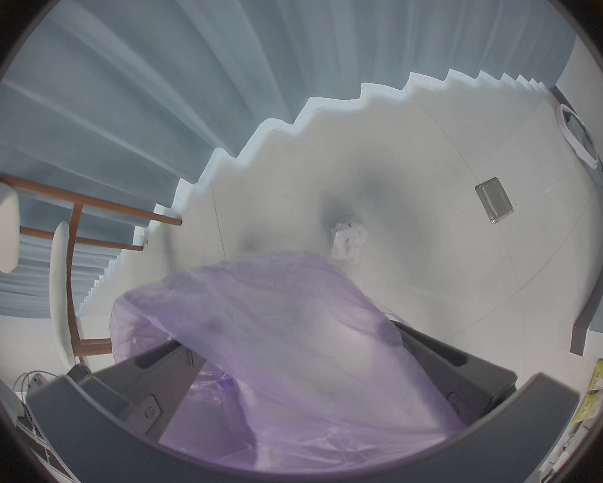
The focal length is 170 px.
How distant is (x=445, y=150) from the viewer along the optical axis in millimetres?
364

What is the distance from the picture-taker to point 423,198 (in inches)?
14.77

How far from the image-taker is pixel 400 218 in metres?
0.389

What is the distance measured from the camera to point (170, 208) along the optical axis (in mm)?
607

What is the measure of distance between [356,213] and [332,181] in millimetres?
111

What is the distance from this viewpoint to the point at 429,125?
1.251 ft

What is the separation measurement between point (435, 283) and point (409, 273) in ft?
0.236

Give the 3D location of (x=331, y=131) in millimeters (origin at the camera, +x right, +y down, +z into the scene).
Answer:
(91, -335, 469)

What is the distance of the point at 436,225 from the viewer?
359 millimetres

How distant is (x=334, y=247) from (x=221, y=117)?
460 mm

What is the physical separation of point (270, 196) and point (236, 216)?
0.128 m

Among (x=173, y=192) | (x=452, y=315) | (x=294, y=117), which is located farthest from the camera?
(x=173, y=192)

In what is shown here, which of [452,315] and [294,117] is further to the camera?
[294,117]

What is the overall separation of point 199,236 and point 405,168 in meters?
0.683

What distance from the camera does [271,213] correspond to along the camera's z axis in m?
0.490

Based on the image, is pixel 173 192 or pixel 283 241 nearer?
pixel 283 241

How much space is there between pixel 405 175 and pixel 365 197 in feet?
0.421

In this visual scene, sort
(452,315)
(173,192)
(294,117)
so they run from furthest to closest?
(173,192), (294,117), (452,315)

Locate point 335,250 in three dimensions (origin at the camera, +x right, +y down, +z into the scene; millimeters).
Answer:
(72, 19, 357)

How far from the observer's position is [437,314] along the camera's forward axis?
33.1cm

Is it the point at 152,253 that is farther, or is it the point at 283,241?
the point at 152,253

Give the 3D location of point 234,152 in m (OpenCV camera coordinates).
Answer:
(-0.215, -0.287, 0.499)

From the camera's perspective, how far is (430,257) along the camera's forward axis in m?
0.356
